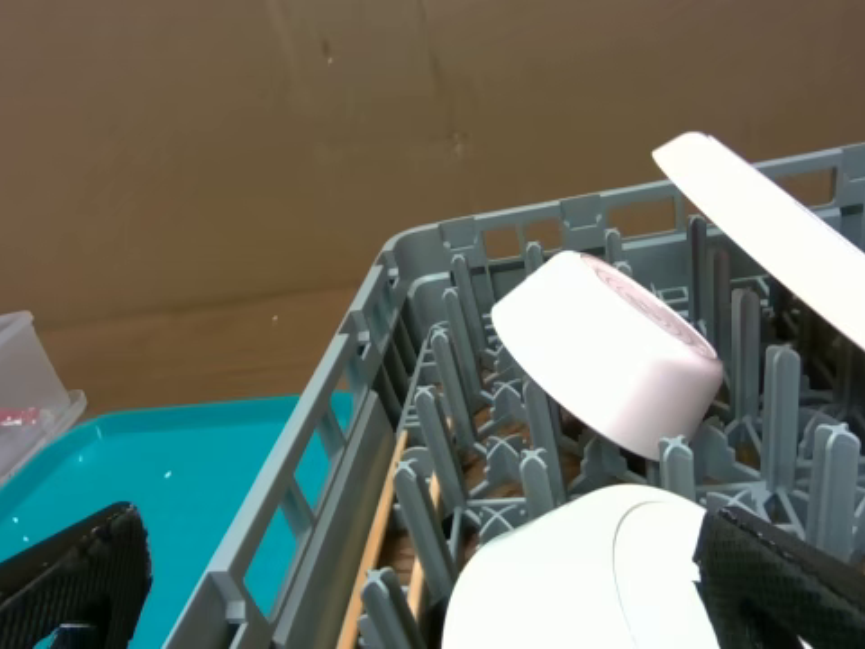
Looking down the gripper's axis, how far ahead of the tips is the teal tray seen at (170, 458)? About 293 millimetres.
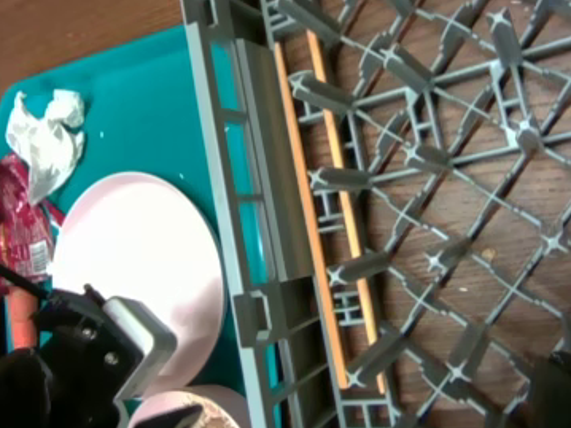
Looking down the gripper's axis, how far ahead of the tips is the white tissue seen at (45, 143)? About 364 millimetres.
